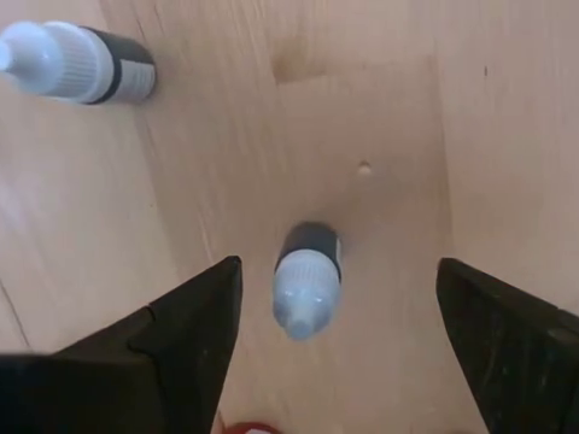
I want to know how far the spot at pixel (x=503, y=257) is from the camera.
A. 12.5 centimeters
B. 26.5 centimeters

A

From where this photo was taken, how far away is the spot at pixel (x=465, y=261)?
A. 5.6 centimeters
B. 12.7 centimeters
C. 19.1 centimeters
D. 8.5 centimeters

B

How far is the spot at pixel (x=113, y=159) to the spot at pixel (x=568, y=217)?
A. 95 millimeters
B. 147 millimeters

B

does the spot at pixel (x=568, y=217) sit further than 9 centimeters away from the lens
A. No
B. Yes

B

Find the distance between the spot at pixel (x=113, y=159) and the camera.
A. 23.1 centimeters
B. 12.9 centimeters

B

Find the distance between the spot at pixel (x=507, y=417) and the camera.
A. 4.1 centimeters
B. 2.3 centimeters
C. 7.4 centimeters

C

